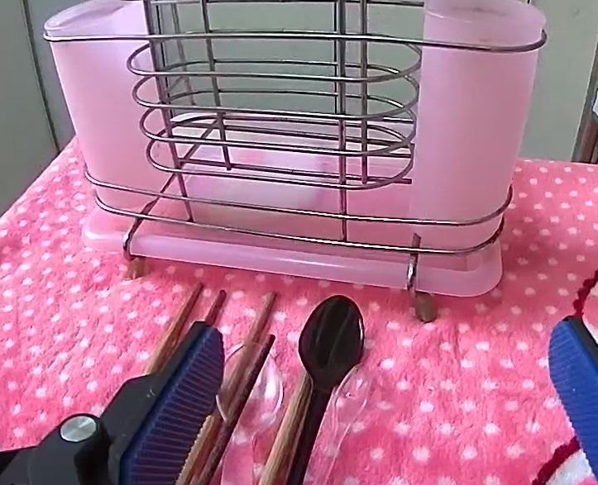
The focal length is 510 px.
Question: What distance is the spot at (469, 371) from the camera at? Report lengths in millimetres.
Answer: Around 254mm.

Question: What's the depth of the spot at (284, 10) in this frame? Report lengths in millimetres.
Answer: About 975mm.

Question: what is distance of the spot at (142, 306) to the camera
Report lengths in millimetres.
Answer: Around 311mm.

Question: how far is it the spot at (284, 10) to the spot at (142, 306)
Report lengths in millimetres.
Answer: I'd say 842mm.

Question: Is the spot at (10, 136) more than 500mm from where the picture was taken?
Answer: yes

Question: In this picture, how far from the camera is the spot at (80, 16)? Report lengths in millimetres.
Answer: 262mm or so.

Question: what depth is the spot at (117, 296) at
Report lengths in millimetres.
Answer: Maybe 318mm.

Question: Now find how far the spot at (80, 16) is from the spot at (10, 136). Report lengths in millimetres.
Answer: Looks like 1022mm.

